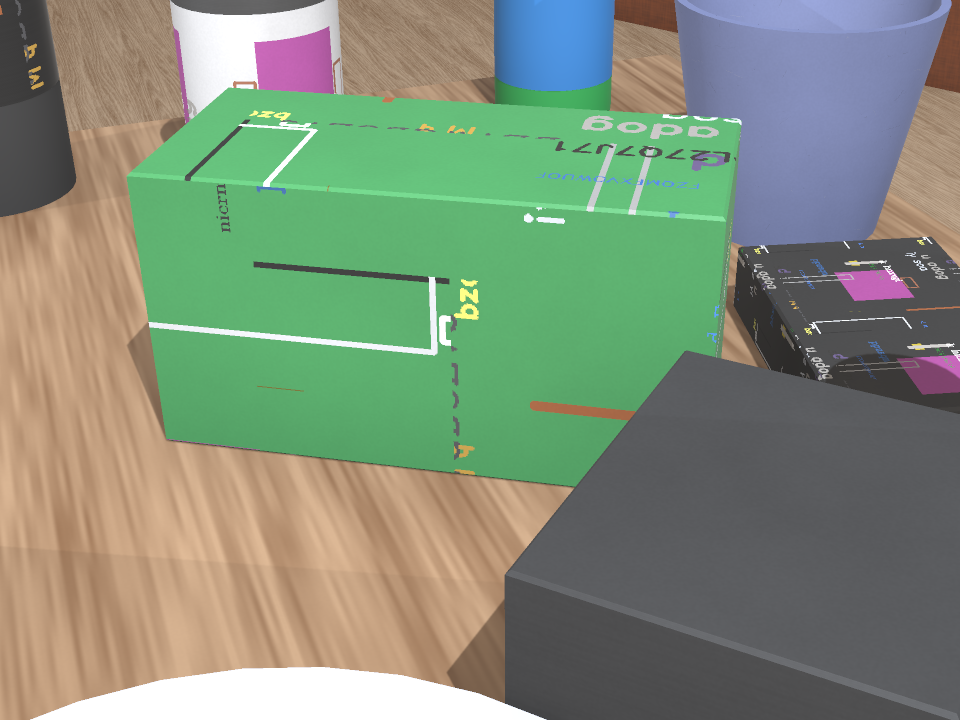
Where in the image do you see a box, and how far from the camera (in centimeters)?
[857, 315], 37.3 centimeters

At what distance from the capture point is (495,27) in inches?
22.16

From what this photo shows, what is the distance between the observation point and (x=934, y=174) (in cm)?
256.1

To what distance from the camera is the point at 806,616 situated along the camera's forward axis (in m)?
0.220

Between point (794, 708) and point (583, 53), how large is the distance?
381mm

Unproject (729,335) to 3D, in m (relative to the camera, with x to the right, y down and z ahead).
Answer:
(0.075, -0.007, 0.407)

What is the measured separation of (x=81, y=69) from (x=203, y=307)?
3.044 m

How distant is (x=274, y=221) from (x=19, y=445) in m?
0.100

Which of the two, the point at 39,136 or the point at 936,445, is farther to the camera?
the point at 39,136

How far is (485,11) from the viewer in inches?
140.14

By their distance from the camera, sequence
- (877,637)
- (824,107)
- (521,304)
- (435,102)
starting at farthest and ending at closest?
(824,107)
(435,102)
(521,304)
(877,637)

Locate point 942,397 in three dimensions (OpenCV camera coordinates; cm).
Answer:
(11.4, 0.9, 33.5)

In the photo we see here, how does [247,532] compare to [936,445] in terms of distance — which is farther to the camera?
[247,532]

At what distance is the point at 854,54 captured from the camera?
41.0cm

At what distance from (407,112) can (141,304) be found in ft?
0.405

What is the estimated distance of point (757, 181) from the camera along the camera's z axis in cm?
44.3

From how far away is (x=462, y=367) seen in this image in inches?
12.96

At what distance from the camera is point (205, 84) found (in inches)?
18.08
